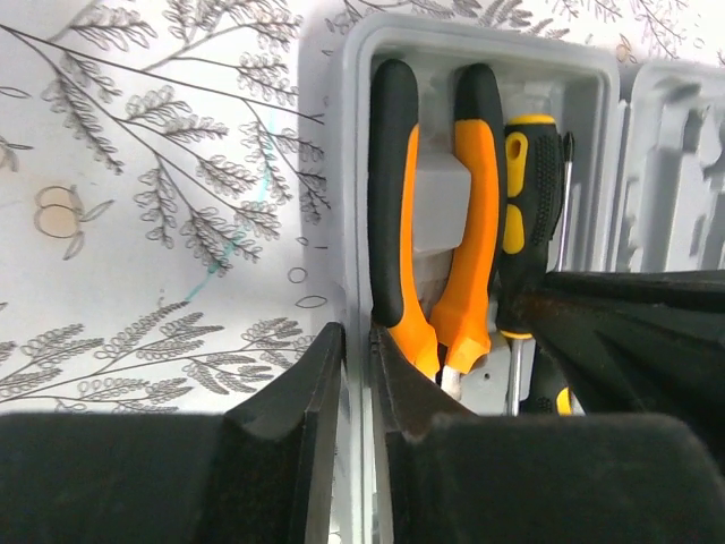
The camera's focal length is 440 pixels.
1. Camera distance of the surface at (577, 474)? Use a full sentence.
The depth of the surface at (577, 474) is 0.031 m.
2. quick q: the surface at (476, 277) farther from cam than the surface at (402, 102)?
Yep
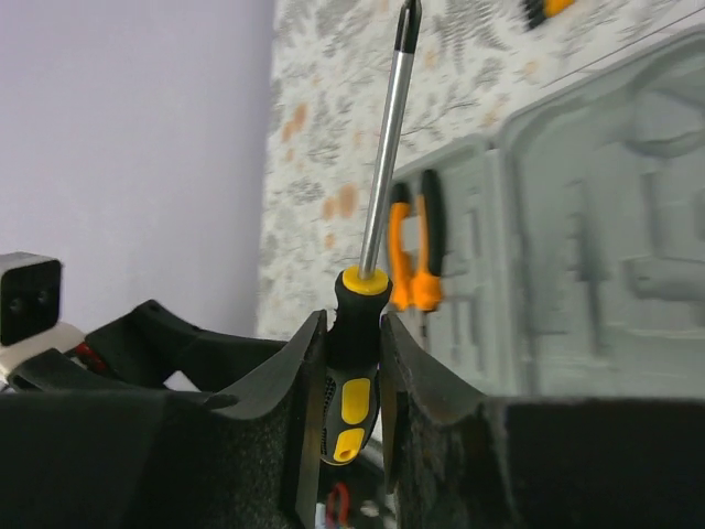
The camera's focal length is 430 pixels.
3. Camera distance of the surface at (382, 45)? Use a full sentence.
The depth of the surface at (382, 45) is 0.426 m.
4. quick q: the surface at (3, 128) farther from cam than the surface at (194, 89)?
Nope
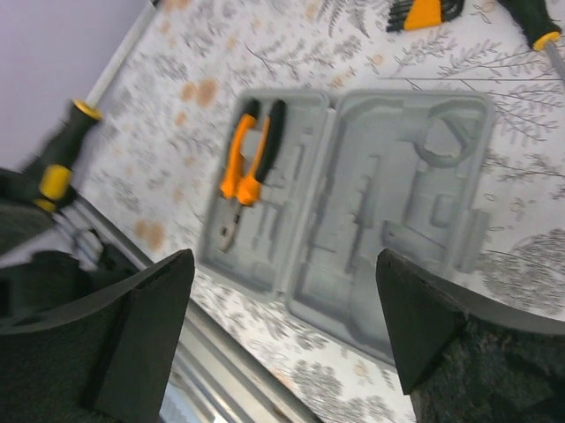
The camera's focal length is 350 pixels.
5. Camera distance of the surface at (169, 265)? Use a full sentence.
The depth of the surface at (169, 265) is 0.123 m.
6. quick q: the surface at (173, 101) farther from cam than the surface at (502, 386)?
Yep
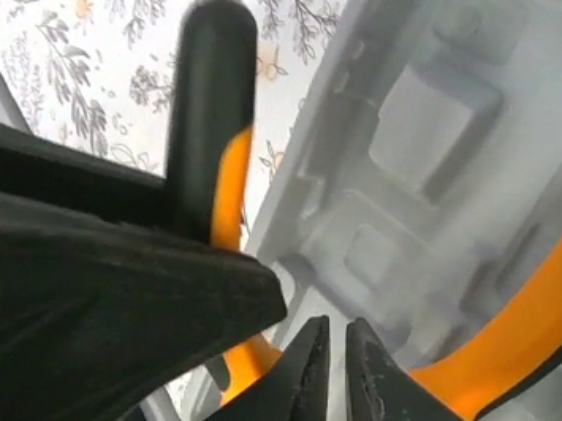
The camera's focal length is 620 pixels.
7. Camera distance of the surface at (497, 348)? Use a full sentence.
The depth of the surface at (497, 348) is 0.131 m.
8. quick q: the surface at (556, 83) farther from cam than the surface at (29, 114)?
Nope
